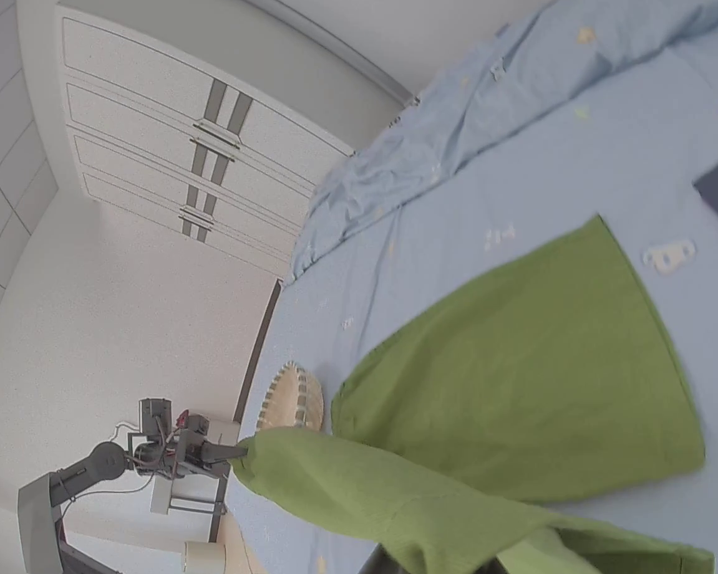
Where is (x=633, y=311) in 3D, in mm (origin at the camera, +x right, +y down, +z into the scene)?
(235, 10, 218)

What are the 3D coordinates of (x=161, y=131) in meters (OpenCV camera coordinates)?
(-0.994, -0.801, 1.499)

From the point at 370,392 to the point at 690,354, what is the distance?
0.418m

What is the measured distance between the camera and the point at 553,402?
0.242 metres

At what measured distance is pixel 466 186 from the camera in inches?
22.04

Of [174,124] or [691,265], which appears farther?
[174,124]

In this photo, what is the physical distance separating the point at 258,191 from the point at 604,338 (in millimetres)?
1834

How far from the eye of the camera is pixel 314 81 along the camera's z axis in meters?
1.375

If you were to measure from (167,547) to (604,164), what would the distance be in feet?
14.101

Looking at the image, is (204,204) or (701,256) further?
(204,204)

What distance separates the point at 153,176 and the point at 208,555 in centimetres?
323.1

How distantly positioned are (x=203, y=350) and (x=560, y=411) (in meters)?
3.488

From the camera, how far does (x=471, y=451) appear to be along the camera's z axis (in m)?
0.288

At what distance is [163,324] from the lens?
119.89 inches

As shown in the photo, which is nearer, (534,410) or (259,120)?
(534,410)

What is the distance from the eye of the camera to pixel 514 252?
0.388m

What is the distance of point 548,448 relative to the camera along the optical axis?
0.732ft

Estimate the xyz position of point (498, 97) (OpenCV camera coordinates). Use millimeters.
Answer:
(229, -350, 519)

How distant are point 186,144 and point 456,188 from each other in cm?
152.9

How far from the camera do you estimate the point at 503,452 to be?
10.10 inches

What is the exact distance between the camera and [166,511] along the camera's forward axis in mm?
2539

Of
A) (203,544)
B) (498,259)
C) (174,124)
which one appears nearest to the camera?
(498,259)

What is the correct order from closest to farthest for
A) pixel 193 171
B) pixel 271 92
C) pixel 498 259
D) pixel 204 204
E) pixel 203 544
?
pixel 498 259
pixel 271 92
pixel 193 171
pixel 204 204
pixel 203 544
